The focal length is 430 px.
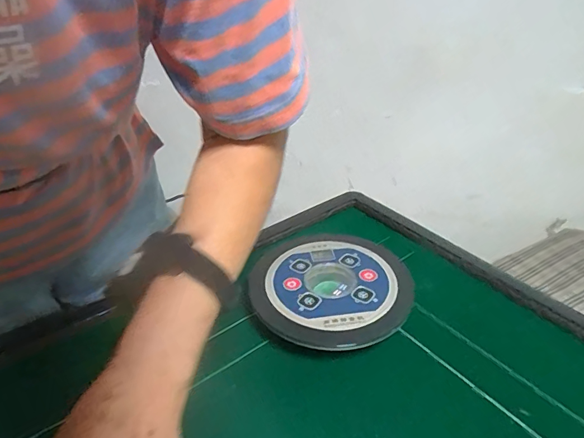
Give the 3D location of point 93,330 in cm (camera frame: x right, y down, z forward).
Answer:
(-22.7, 12.7, 49.0)

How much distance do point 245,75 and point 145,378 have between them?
21.8cm

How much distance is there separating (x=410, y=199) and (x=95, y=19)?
2.807 ft

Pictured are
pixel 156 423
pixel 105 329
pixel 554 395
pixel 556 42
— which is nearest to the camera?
pixel 156 423

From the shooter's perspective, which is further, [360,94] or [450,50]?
[360,94]

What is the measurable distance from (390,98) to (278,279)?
0.559m

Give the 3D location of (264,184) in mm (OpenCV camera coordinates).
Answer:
(-23, -30, 366)

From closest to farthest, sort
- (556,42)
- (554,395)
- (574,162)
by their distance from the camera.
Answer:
(554,395)
(556,42)
(574,162)

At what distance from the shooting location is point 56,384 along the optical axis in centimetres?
45.1

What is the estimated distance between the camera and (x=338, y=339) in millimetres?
447

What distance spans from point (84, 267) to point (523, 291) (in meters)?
0.546

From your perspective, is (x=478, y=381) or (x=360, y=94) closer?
(x=478, y=381)

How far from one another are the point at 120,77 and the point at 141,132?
0.771ft

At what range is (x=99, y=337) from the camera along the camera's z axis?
48.6cm

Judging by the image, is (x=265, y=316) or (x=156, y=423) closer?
(x=156, y=423)

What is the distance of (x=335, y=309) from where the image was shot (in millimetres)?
474

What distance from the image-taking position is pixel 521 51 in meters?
0.804

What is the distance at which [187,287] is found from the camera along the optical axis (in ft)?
1.012

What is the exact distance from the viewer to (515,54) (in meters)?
0.810

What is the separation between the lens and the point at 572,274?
800mm

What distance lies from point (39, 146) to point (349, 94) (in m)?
0.740

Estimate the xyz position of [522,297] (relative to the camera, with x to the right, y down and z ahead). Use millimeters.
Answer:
(283, 96, 524)

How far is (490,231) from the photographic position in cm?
102.0
